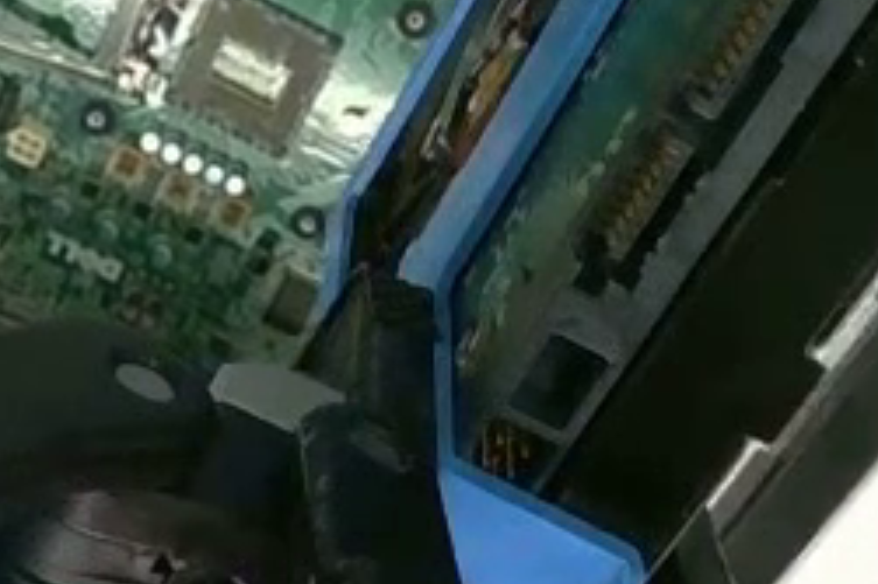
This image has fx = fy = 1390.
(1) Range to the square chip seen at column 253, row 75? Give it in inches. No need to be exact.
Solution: 17 inches or so.
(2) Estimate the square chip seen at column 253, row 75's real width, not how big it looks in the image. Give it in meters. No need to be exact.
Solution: Something like 0.04 meters.
